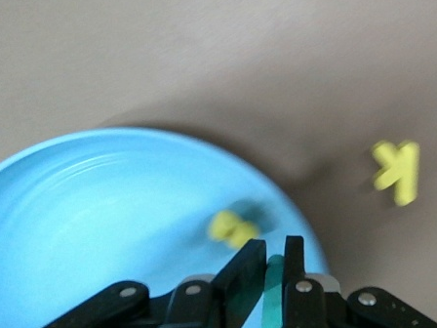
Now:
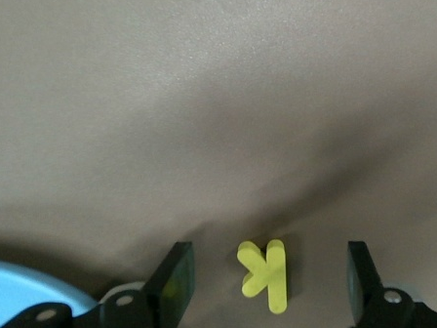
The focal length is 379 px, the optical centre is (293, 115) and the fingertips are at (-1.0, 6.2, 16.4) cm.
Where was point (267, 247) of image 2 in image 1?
[399, 146]
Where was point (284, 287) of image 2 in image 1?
[411, 182]
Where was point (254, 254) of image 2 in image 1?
[388, 151]
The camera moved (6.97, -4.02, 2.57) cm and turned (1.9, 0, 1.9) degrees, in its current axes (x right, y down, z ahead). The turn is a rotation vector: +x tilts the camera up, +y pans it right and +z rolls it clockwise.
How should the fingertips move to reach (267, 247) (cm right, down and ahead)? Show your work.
In image 1: (399, 146)
Lens distortion: small
Without the rotation = (399, 146) rotated by (-1.9, 0, -1.9) degrees = (401, 155)
Shift in x = 401 - 267 = 134 px
Pixels from centre = 401 - 293 = 108 px
Depth = (focal length × move right - pixels from centre × move ahead) / shift = (379 × 6.97 - 108 × 2.57) / 134 = (2641.63 - 277.56) / 134 = 2364.07 / 134 = 17.6 cm
Right of the camera = (x - centre x) × depth / focal length = (267 - 293) × 17.6 / 379 = -1.2 cm
Down from the camera = (y - centre y) × depth / focal length = (247 - 115) × 17.6 / 379 = 6.1 cm
Offset = (right, down, depth) - fingertips = (-1.2, 6.1, 17.6) - (-1.0, 6.2, 16.4) = (-0.2, -0.1, 1.2) cm
Would closing now pinch that exact spot? maybe
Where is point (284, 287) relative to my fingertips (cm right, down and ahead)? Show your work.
In image 1: (411, 182)
Lens distortion: small
Without the rotation = (411, 182) rotated by (-1.9, 0, -1.9) degrees = (414, 191)
Shift in x = 414 - 284 = 130 px
Pixels from centre = 414 - 293 = 121 px
Depth = (focal length × move right - pixels from centre × move ahead) / shift = (379 × 6.97 - 121 × 2.57) / 130 = (2641.63 - 310.97) / 130 = 2330.66 / 130 = 17.9 cm
Right of the camera = (x - centre x) × depth / focal length = (284 - 293) × 17.9 / 379 = -0.4 cm
Down from the camera = (y - centre y) × depth / focal length = (287 - 115) × 17.9 / 379 = 8.1 cm
Offset = (right, down, depth) - fingertips = (-0.4, 8.1, 17.9) - (-1.0, 6.2, 16.4) = (0.6, 1.9, 1.5) cm
Would closing now pinch that exact spot? no
